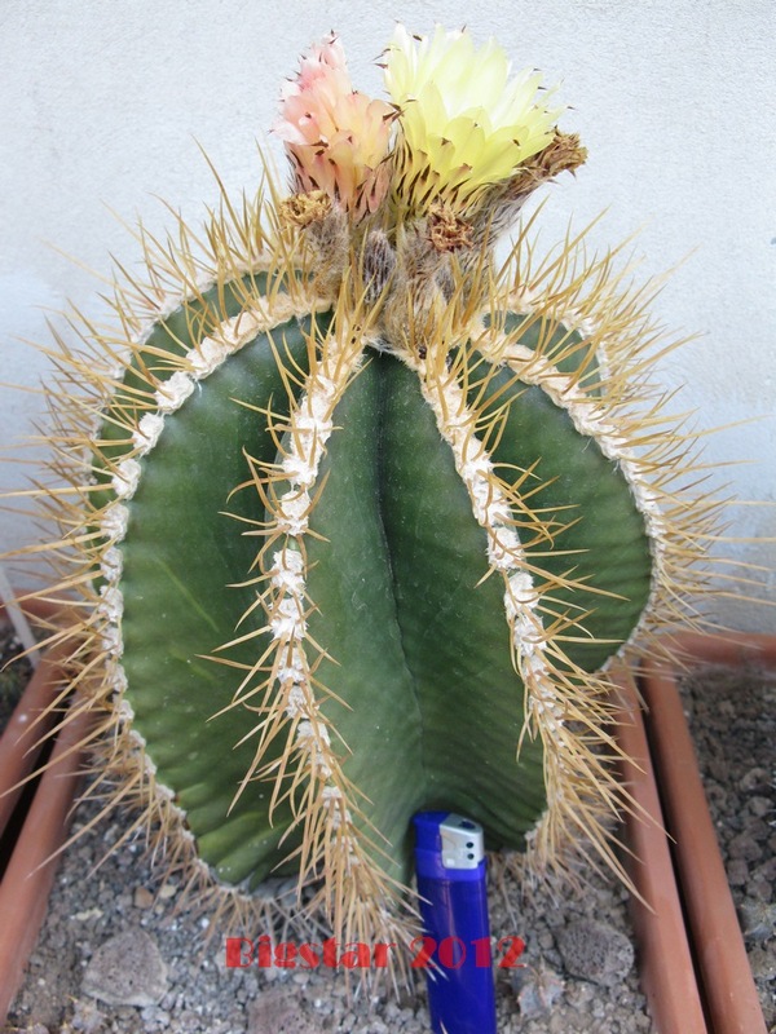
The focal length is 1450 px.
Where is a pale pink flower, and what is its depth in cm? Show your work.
Location: (335, 132)
Edges: (311, 49), (362, 215)
Size in pixels = √((362 - 311)² + (215 - 49)²) = 174 px
Real size ≈ 5.9 cm
Distance = focal length · real size / size in pixels = 1450 · 5.9 / 174 = 49.2 cm
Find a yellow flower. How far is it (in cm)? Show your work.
Location: (461, 116)
Edges: (437, 27), (483, 191)
Size in pixels = √((483 - 437)² + (191 - 27)²) = 170 px
Real size ≈ 5.9 cm
Distance = focal length · real size / size in pixels = 1450 · 5.9 / 170 = 50.3 cm
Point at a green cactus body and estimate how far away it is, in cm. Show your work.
Location: (366, 535)
Edges: (308, 910), (457, 38)
Size in pixels = √((457 - 308)² + (910 - 38)²) = 885 px
Real size ≈ 33.5 cm
Distance = focal length · real size / size in pixels = 1450 · 33.5 / 885 = 54.9 cm
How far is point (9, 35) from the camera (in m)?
0.720
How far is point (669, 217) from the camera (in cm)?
75.5
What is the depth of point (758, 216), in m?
0.746
